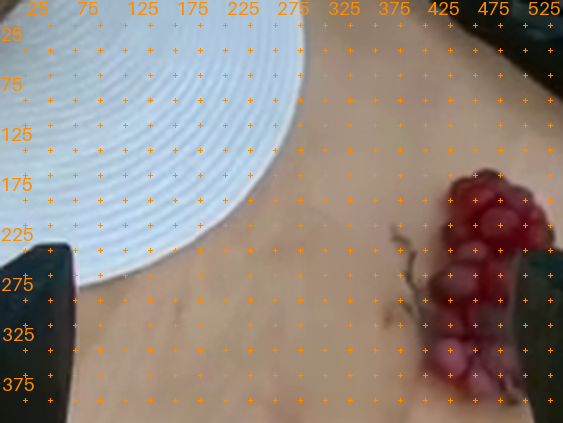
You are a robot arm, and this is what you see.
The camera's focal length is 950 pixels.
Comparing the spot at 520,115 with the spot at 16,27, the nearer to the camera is the spot at 16,27.
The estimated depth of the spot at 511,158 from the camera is 0.561 m.
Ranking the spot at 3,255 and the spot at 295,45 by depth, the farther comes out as the spot at 295,45.
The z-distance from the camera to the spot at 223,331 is 0.410 m.
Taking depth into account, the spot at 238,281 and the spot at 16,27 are 0.153 m apart.
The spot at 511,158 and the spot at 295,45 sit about 0.149 m from each other.
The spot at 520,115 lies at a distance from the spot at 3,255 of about 0.340 m.
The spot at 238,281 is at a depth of 0.425 m.
